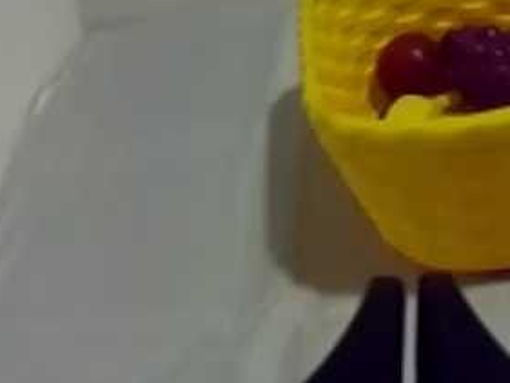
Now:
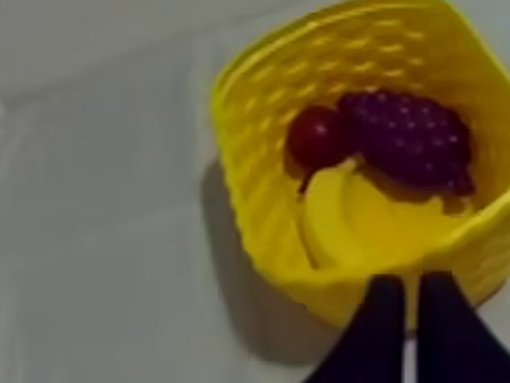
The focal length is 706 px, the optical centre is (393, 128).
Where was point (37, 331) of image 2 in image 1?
[45, 225]
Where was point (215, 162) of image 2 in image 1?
[293, 86]
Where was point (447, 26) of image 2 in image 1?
out of view
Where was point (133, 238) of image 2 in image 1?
[180, 151]
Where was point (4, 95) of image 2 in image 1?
[86, 16]
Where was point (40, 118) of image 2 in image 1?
[117, 42]
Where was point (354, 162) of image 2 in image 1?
[448, 99]
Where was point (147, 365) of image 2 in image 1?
[155, 273]
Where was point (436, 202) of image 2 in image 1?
out of view
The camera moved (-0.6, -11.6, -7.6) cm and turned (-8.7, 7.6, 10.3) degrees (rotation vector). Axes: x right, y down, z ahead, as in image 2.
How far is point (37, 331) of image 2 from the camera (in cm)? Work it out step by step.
Same point in image 1: (45, 225)
Lens distortion: too large to triangulate
Depth by eye ≈ 51.2 cm
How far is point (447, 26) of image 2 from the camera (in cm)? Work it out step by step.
Same point in image 1: out of view, so can't triangulate
Depth by eye ≈ 50.4 cm
